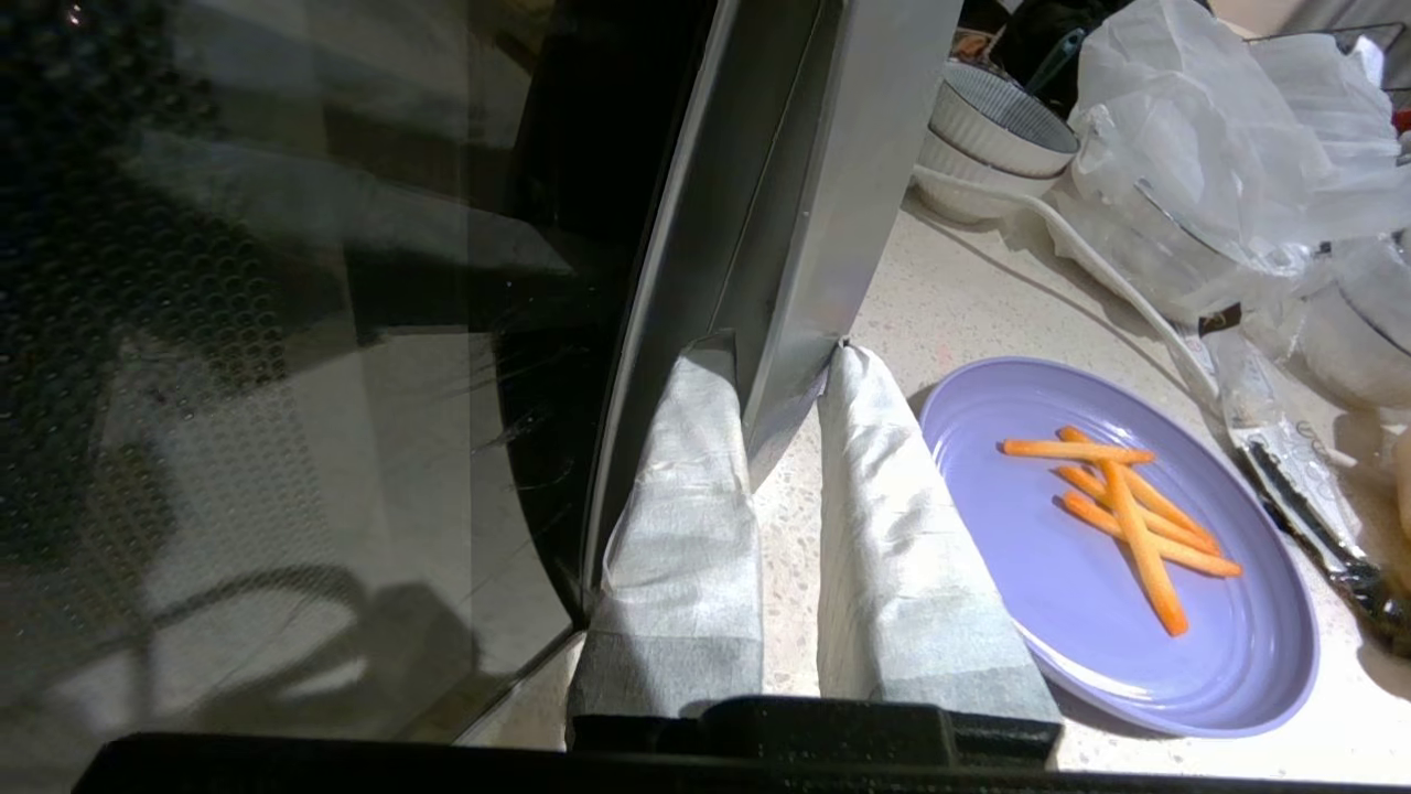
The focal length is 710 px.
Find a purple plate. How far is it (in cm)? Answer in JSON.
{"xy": [1115, 617], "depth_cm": 30.8}
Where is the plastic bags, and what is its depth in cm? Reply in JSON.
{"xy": [1214, 164], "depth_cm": 41.7}
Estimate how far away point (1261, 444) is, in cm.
41.4
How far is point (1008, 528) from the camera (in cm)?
32.5
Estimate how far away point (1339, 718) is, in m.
0.32
